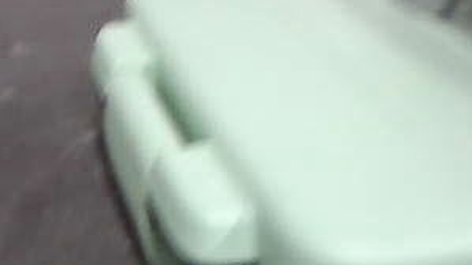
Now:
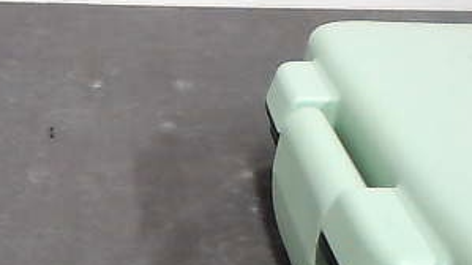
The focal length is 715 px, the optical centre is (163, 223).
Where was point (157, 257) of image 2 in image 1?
[3, 231]
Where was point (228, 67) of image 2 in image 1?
[64, 27]
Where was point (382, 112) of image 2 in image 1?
[195, 70]
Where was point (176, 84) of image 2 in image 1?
[12, 49]
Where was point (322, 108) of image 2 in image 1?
[142, 69]
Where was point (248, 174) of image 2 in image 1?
[90, 135]
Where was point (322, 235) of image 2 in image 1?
[148, 197]
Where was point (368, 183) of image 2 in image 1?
[187, 138]
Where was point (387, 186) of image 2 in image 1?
[202, 140]
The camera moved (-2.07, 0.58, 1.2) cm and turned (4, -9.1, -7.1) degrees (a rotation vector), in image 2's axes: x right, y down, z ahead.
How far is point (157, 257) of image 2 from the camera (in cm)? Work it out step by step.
In image 1: (3, 231)
Lens distortion: small
With the camera's turn undone = (3, 231) rotated by (-4, 9.1, 7.1) degrees = (116, 268)
Disparity in x = 116 - 157 = -41 px
Pixels from centre = 116 - 163 = -47 px
Depth = (focal length * move right - pixels from centre * move ahead) / disparity = (715 * (-2.07) - (-47) * 1.2) / (-41) = (-1480.05 - (-56.4)) / (-41) = -1423.65 / (-41) = 34.7 cm
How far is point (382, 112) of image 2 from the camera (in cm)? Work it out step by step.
In image 1: (195, 70)
Lens distortion: small
With the camera's turn undone = (195, 70) rotated by (-4, 9.1, 7.1) degrees = (325, 131)
Disparity in x = 325 - 382 = -57 px
Pixels from centre = 325 - 163 = 162 px
Depth = (focal length * move right - pixels from centre * move ahead) / disparity = (715 * (-2.07) - 162 * 1.2) / (-57) = (-1480.05 - 194.4) / (-57) = -1674.45 / (-57) = 29.4 cm
